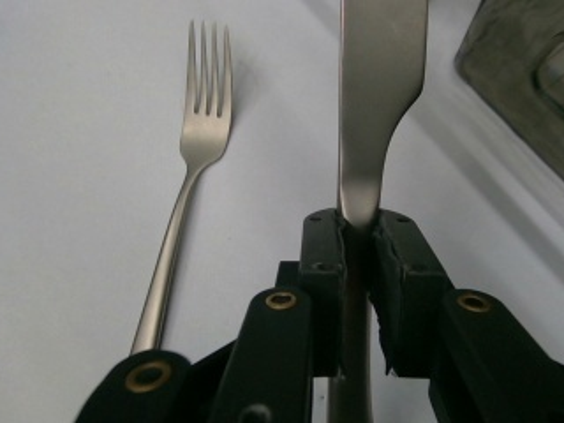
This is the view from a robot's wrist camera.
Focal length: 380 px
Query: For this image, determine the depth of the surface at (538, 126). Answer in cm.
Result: Roughly 14.5 cm from the viewpoint.
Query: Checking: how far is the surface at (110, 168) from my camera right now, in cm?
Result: About 19.1 cm from the camera.
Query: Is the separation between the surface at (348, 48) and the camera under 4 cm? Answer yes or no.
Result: No.
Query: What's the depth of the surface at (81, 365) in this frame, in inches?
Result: Around 6.8 in.
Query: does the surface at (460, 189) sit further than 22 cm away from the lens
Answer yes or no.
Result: No.
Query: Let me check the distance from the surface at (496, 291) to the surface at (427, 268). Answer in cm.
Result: Estimated: 10.2 cm.
